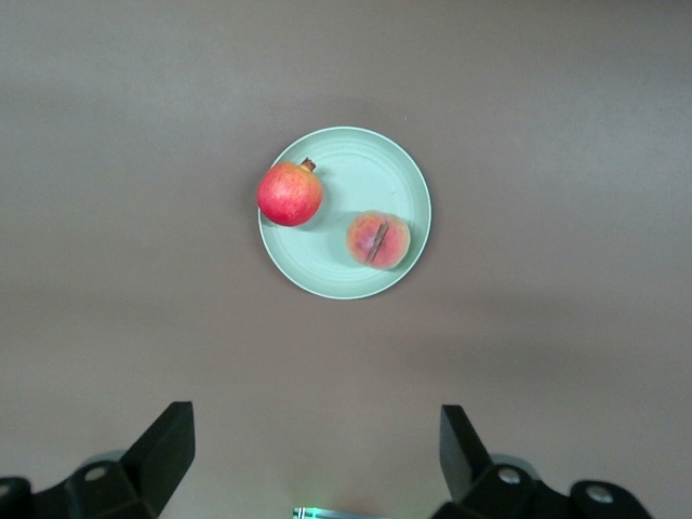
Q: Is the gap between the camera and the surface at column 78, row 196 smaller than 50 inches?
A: yes
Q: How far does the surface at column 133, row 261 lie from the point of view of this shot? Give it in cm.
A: around 59.4 centimetres
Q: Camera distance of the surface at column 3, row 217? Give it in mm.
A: around 586 millimetres
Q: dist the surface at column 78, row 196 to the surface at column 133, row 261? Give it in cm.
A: around 11.5 centimetres
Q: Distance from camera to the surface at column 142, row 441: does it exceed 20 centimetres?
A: no
